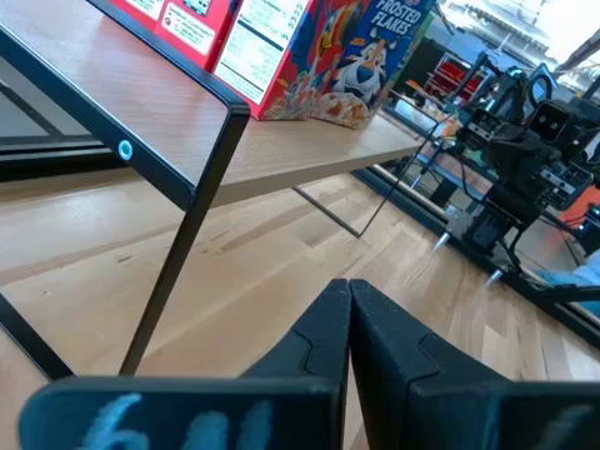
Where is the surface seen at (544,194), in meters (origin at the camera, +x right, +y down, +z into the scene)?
(0.333, -0.042, 0.535)

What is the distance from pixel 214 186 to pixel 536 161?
51.0 cm

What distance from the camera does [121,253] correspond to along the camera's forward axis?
1.035 feet

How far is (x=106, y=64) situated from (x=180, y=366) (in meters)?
0.179

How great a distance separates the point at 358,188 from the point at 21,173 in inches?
20.30

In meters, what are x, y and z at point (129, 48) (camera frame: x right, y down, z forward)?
(-0.098, -0.102, 0.237)

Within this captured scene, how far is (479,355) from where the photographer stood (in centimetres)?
44.7

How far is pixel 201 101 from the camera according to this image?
22.2 cm

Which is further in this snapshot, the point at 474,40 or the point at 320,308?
the point at 474,40

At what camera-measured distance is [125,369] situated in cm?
21.7

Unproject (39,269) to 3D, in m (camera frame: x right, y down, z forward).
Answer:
(-0.169, 0.029, 0.268)

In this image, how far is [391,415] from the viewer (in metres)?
0.067

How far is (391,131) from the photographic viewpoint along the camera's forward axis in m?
0.449

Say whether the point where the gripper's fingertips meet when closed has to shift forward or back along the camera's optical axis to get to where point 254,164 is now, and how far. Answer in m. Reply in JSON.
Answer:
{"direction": "forward", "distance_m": 0.083}

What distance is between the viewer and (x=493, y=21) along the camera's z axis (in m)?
3.280

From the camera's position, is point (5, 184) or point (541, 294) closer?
point (5, 184)

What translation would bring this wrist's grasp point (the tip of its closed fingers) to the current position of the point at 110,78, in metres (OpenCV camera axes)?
(-0.101, -0.087, 0.079)

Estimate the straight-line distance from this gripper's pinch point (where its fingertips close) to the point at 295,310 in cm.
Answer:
25.8

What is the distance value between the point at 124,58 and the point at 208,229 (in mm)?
200

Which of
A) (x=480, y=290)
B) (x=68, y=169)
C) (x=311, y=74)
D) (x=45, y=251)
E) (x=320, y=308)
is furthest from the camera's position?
(x=480, y=290)

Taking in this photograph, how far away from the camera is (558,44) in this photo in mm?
3099

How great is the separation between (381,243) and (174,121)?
43.3cm

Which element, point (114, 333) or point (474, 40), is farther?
point (474, 40)

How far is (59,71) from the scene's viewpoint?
0.168 metres

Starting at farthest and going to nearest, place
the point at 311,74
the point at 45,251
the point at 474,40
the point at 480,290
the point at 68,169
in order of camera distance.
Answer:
the point at 474,40
the point at 480,290
the point at 68,169
the point at 45,251
the point at 311,74

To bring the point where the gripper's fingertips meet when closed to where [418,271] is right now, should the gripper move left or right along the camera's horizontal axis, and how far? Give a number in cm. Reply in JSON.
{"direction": "right", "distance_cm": 14.9}
